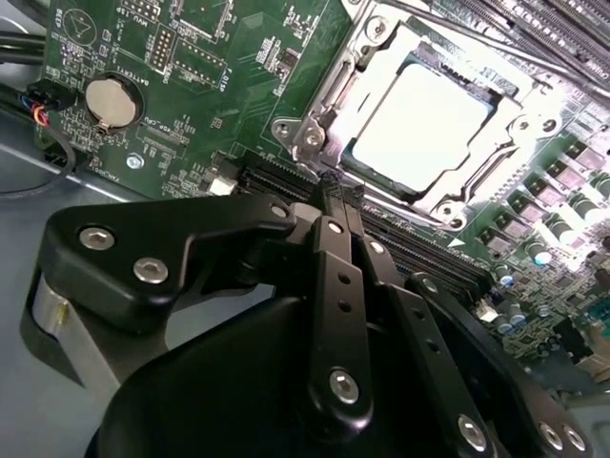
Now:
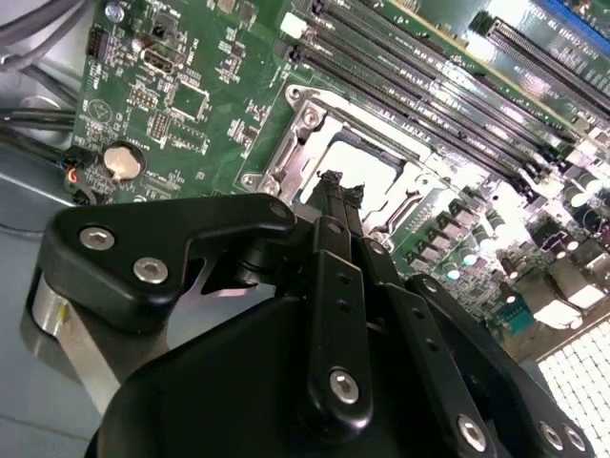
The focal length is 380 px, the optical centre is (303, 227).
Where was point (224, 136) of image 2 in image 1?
[251, 64]
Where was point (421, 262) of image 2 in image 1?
[502, 242]
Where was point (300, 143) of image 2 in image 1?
[359, 69]
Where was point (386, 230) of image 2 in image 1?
[461, 198]
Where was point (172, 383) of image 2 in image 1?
on the gripper
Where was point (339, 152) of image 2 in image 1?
[412, 82]
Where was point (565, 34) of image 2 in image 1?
out of view
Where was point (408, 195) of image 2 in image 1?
[497, 146]
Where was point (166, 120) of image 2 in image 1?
[172, 40]
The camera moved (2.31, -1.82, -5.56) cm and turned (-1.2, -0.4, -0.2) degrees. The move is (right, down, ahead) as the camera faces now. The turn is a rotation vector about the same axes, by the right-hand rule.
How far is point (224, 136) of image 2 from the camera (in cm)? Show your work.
Same point in image 1: (251, 64)
Lens distortion: small
With the camera's turn undone = (251, 64) rotated by (1.2, 0.4, 0.2) degrees = (254, 54)
Parallax in y = 54 - 136 = -82 px
Pixels from centre = 54 - 227 = -173 px
Depth = (focal length * move down - pixels from centre * move ahead) / parallax = (380 * (-1.82) - (-173) * (-5.56)) / (-82) = (-691.6 - 961.88) / (-82) = -1653.48 / (-82) = 20.2 cm
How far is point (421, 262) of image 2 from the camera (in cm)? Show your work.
Same point in image 1: (502, 242)
Lens distortion: small
With the camera's turn undone = (502, 242) rotated by (1.2, 0.4, 0.2) degrees = (505, 235)
Parallax in x = 505 - 421 = 84 px
Pixels from centre = 505 - 303 = 202 px
Depth = (focal length * move right - pixels from centre * move ahead) / parallax = (380 * 2.31 - 202 * (-5.56)) / 84 = (877.8 - (-1123.12)) / 84 = 2000.92 / 84 = 23.8 cm
